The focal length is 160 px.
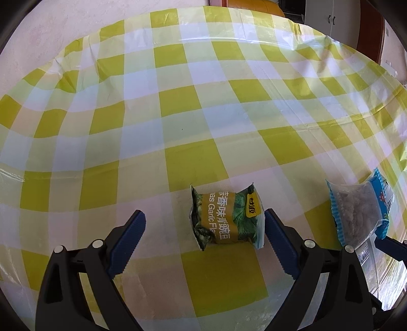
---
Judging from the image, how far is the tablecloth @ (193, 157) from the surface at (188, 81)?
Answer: Straight line: 14.3cm.
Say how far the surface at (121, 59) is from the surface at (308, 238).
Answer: My estimate is 37.0cm.
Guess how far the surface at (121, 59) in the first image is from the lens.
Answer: 20.5cm.
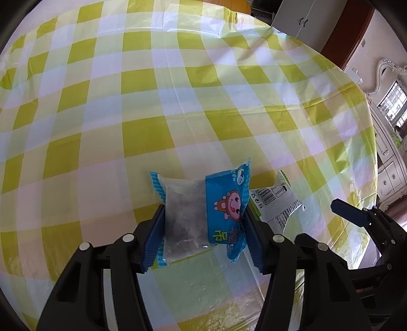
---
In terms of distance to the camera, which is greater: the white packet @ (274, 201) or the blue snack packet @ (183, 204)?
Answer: Looks like the white packet.
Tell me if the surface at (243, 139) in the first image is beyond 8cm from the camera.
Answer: yes
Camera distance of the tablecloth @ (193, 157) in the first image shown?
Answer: 16.2cm from the camera.
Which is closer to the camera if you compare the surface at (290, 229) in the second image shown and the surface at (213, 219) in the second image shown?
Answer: The surface at (213, 219) in the second image shown is in front.
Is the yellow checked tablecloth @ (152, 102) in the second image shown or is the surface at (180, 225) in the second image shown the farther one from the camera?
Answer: It would be the yellow checked tablecloth @ (152, 102) in the second image shown.
